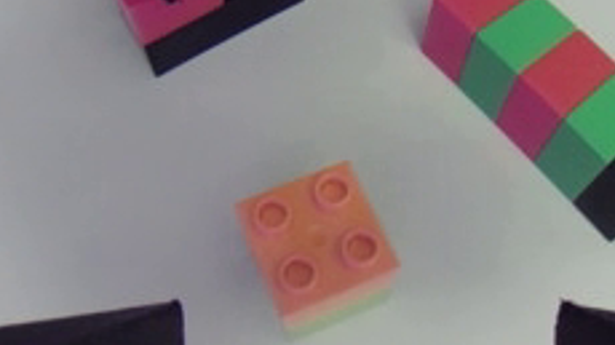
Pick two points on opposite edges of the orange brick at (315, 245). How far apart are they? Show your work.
Physical span ~ 3.1 cm
Edges: (260, 269), (378, 218)
Span in the image = sqrt((378 - 260)**2 + (269 - 218)**2) = 129 px
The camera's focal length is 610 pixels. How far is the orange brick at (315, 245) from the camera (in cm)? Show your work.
Distance = focal length * physical span / span in the image = 610 * 3.1 / 129 = 14.7 cm
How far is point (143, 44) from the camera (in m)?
0.187
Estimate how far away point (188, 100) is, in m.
0.202
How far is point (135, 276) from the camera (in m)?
0.175
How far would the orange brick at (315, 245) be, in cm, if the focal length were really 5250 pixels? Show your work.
Distance = focal length * physical span / span in the image = 5250 * 3.1 / 129 = 126.2 cm
